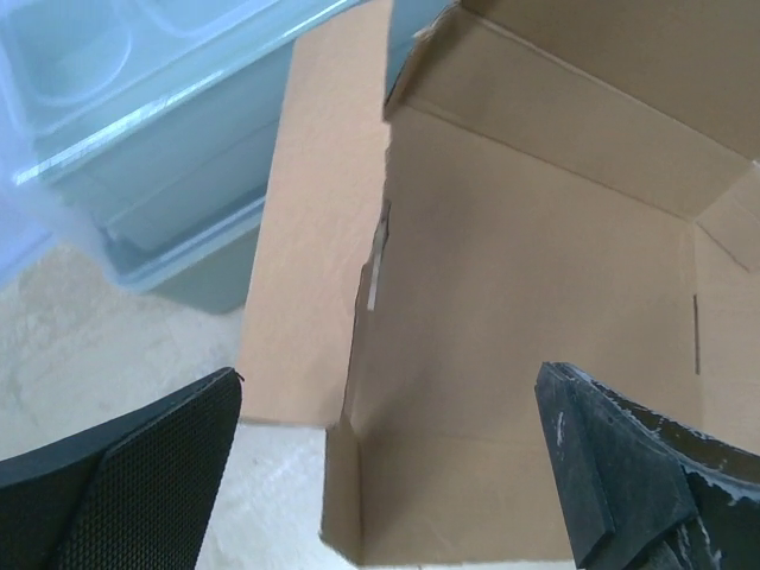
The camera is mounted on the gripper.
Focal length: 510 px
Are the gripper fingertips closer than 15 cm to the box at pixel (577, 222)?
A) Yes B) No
B
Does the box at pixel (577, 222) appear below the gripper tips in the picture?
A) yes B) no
B
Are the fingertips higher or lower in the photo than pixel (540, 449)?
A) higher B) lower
A
